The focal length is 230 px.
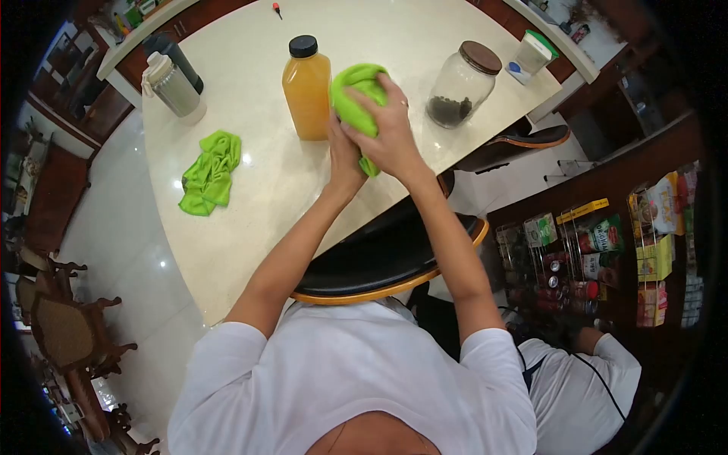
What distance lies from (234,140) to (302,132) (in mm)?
165

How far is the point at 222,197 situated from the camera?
16.47 inches

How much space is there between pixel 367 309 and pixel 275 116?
44.9 centimetres

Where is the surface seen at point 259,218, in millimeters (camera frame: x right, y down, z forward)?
(-195, -10, 432)

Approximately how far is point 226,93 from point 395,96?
1.547ft

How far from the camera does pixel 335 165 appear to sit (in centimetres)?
35.6

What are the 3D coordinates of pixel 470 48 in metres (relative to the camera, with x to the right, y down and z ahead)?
(0.209, -0.326, 0.299)

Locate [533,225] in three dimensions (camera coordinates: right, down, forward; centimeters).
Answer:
(76.0, 0.9, 79.5)

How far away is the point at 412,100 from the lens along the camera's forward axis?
0.510 meters

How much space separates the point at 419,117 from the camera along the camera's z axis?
496 mm

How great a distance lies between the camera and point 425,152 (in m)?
0.484

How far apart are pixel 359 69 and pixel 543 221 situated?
966mm

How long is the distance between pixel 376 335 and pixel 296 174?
1.108 feet

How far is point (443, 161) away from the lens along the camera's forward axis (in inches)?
18.82

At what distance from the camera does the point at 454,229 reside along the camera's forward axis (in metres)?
0.299

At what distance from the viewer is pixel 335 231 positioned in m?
0.439

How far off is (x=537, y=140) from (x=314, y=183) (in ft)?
2.034

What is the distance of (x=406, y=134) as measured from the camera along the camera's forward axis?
0.279m
